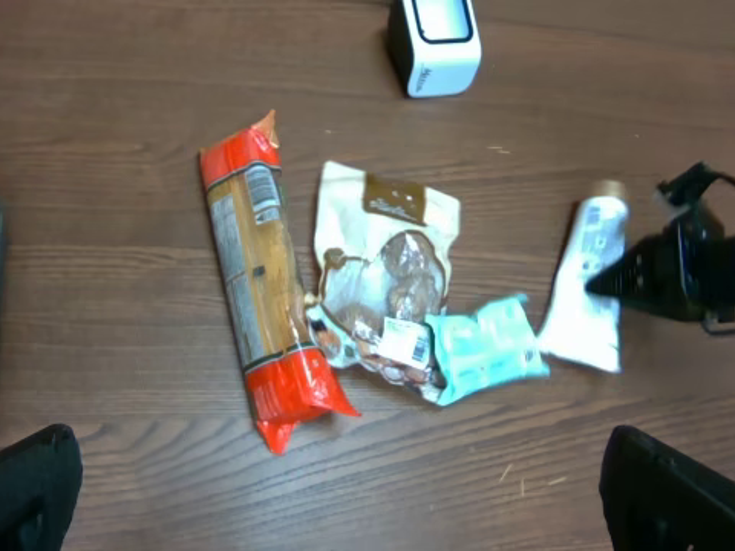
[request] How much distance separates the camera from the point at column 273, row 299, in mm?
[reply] 411 mm
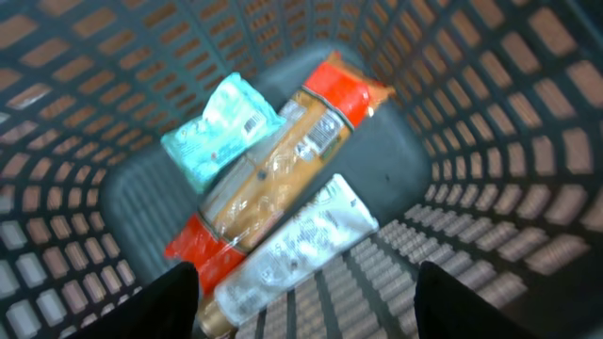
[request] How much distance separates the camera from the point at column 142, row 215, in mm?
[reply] 365 mm
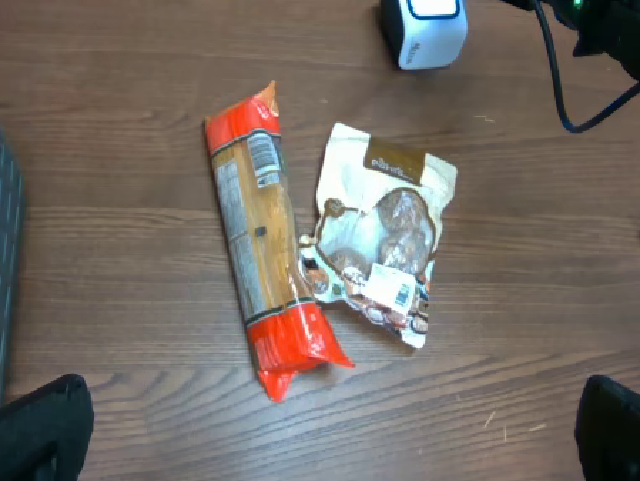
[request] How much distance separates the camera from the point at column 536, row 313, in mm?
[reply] 497 mm
